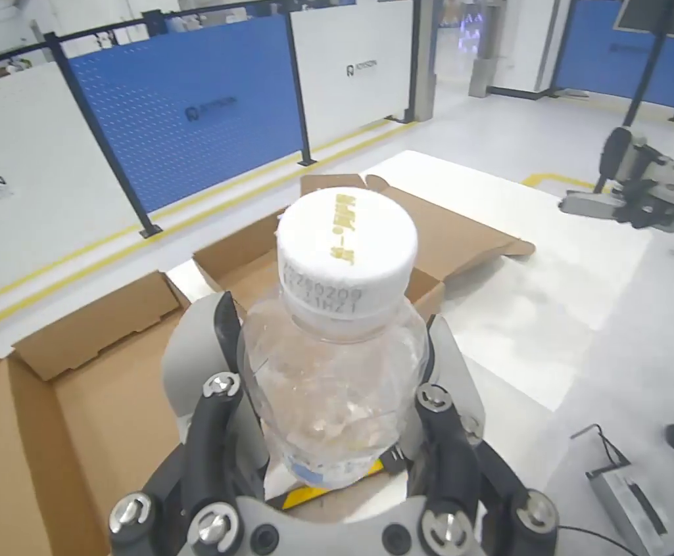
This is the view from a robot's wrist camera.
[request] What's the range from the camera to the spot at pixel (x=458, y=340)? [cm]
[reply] Approximately 42.5 cm
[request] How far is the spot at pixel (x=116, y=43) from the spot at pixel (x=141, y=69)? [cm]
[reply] Approximately 20.6 cm
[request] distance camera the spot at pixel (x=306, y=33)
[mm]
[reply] Approximately 2443 mm
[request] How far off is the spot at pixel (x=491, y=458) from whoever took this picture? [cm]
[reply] Approximately 7.8 cm
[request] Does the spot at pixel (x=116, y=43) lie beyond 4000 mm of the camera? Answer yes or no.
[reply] No
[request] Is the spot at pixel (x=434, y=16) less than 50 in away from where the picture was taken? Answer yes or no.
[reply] No
